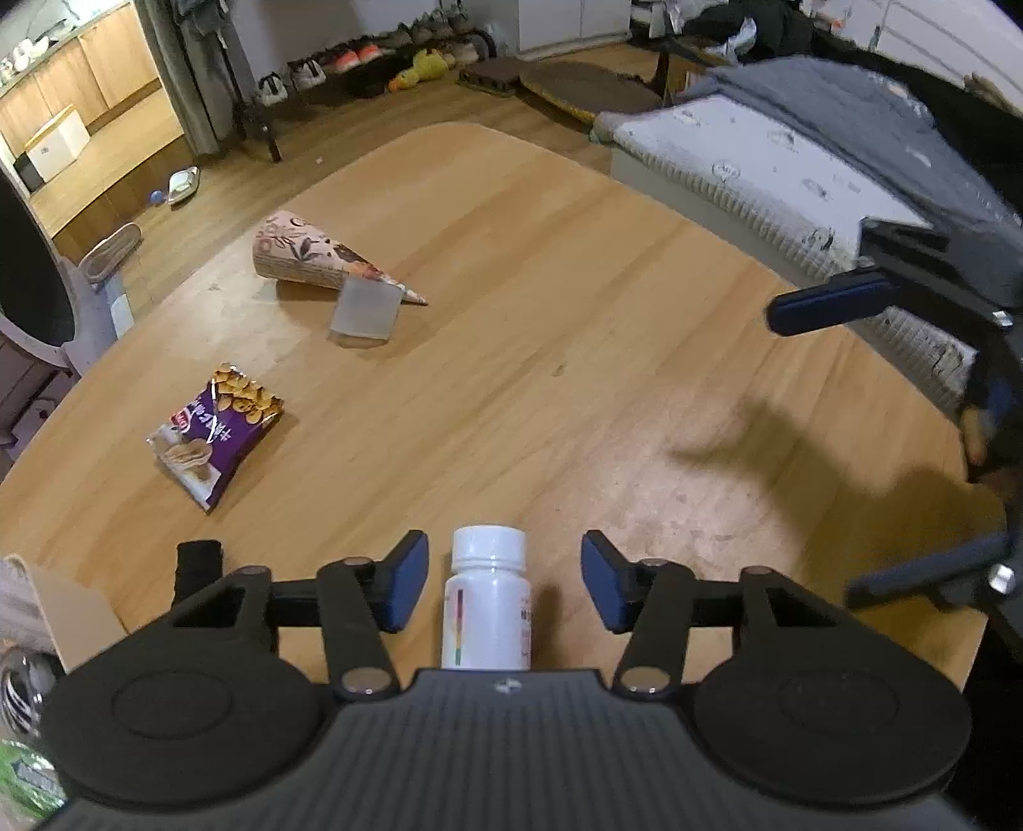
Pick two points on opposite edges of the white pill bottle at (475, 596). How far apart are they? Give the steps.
Actual size ≈ 3.2 cm
Edges: (443, 596), (530, 598)
Size in the image = √((530 − 443)² + (598 − 596)²) = 87 px
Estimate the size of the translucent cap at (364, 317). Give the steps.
Actual size ≈ 4.0 cm
Edges: (356, 348), (375, 279)
Size in the image = √((375 − 356)² + (348 − 279)²) = 72 px
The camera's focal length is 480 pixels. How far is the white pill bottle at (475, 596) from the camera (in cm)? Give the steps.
Depth = focal length × actual size ÷ size in the image = 480 × 3.2 ÷ 87 = 17.7 cm
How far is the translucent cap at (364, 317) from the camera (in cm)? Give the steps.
Depth = focal length × actual size ÷ size in the image = 480 × 4.0 ÷ 72 = 26.7 cm
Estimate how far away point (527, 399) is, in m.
0.235
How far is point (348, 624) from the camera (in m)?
0.080
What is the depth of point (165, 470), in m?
0.223
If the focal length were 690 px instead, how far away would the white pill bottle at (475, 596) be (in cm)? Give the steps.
Depth = focal length × actual size ÷ size in the image = 690 × 3.2 ÷ 87 = 25.4 cm
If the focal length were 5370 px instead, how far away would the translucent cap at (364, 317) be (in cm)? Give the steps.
Depth = focal length × actual size ÷ size in the image = 5370 × 4.0 ÷ 72 = 298.3 cm
